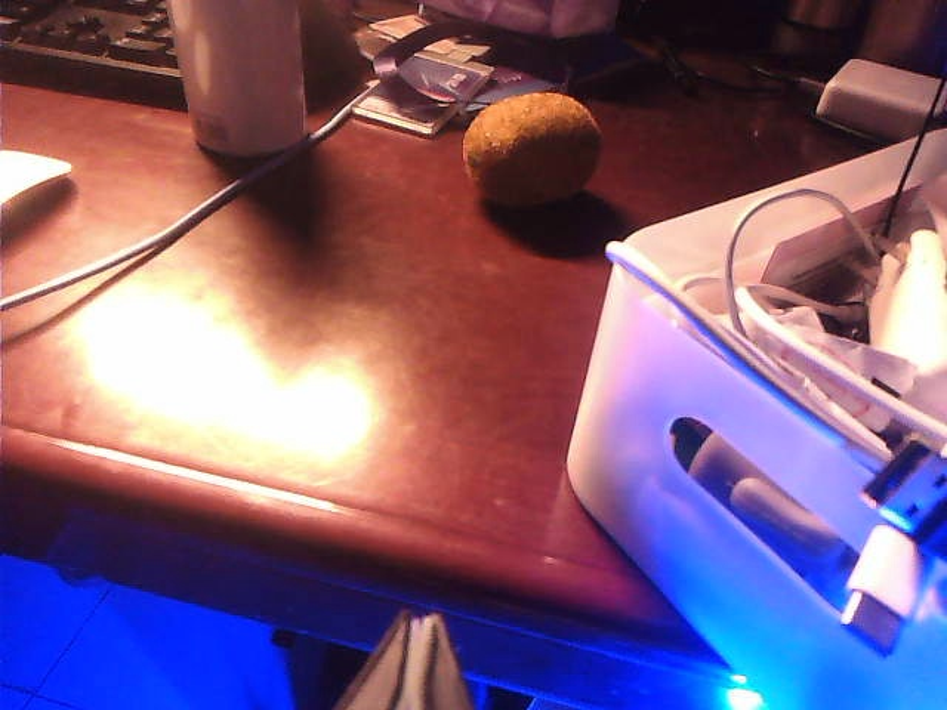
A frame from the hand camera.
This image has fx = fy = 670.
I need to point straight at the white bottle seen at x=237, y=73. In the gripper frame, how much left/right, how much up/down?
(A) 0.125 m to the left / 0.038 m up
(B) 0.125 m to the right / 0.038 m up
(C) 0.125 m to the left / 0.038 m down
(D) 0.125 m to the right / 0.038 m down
A
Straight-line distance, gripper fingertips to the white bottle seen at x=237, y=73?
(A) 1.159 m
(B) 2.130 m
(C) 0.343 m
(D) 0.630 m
C
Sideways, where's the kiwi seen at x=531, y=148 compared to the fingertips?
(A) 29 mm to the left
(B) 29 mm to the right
B
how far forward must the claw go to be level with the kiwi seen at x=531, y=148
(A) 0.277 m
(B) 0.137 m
A
